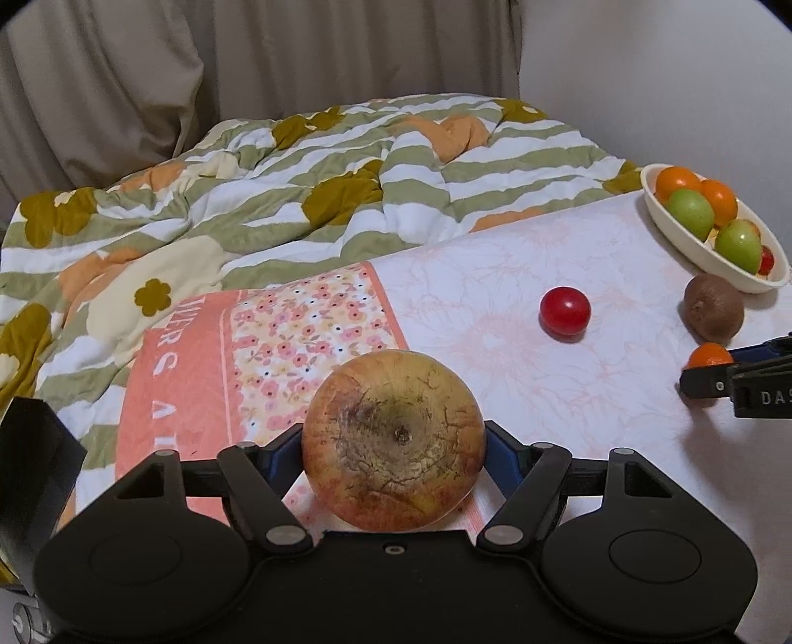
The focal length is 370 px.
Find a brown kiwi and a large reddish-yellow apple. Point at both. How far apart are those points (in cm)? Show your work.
Brown kiwi: at (705, 292), depth ≈ 19.0 cm
Large reddish-yellow apple: at (394, 439), depth ≈ 11.8 cm
Offset in the image plane ≈ 22.8 cm
Depth offset = 19.0 - 11.8 = 7.2 cm
Straight-line distance = √(offset in the image plane² + depth offset²) = √(22.8² + 7.2²) = 23.9 cm
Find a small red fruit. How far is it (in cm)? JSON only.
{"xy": [565, 309], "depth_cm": 20.4}
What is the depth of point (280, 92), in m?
1.012
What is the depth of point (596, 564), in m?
0.048
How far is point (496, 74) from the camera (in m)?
1.104
